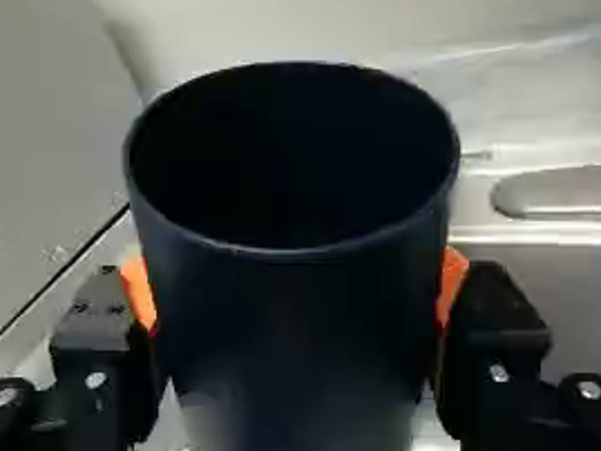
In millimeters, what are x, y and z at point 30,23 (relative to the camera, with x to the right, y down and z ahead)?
(-236, -176, 441)

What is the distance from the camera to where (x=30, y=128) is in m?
0.452

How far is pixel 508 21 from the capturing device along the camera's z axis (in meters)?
0.431

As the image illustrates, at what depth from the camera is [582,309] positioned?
391 millimetres

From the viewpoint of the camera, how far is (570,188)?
394 mm

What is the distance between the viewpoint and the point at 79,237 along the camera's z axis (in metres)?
0.508

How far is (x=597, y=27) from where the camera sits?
1.308 ft

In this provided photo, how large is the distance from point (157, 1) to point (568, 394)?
0.547 meters

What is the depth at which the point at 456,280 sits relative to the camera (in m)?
0.148

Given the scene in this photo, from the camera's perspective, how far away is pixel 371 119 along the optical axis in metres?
0.158

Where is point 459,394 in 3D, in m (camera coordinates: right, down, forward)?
(0.037, 0.039, 0.134)

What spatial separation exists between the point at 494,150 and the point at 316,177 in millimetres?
346

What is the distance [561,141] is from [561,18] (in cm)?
10.1

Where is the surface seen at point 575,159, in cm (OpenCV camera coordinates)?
(21.9, -5.4, 42.8)

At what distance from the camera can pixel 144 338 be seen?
0.453 feet
